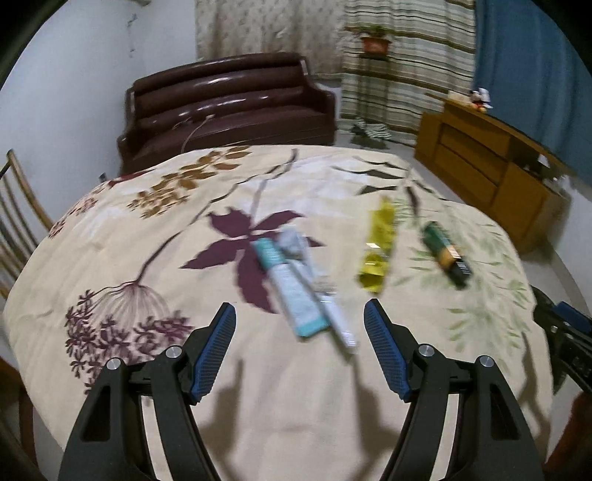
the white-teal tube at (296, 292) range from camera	16.6 centimetres.
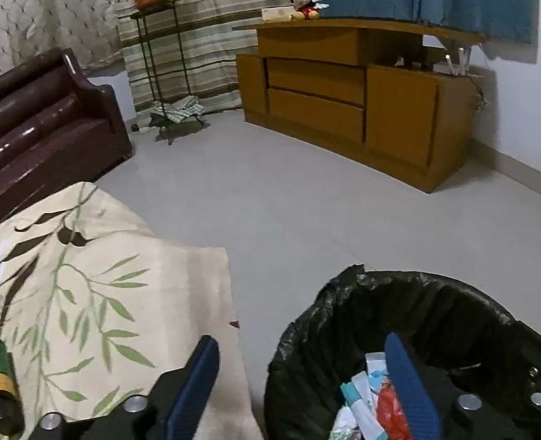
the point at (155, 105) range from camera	209.9 centimetres.
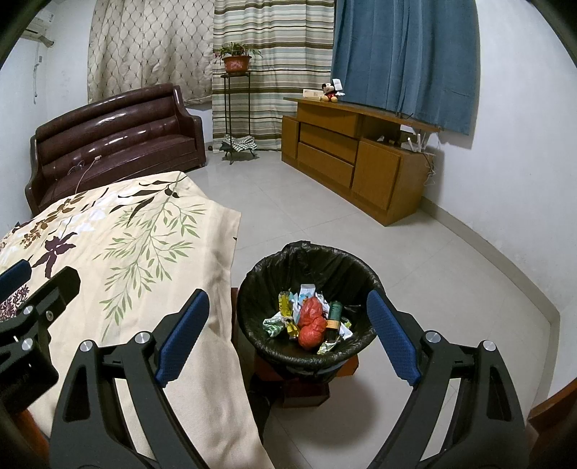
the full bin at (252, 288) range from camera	39.1 centimetres.
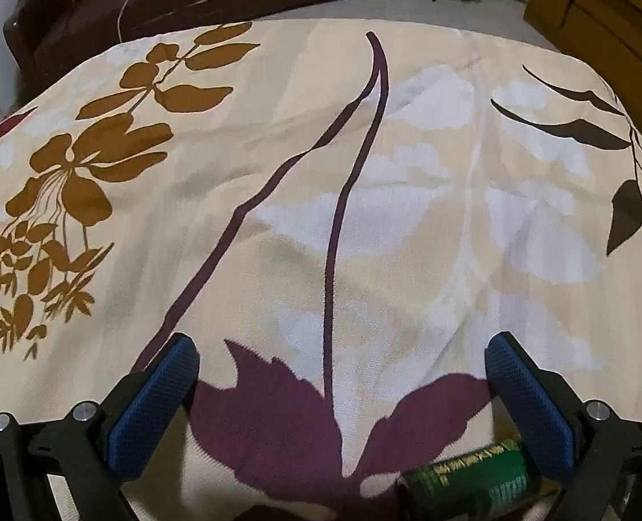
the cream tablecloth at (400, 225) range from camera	13.1 centimetres.
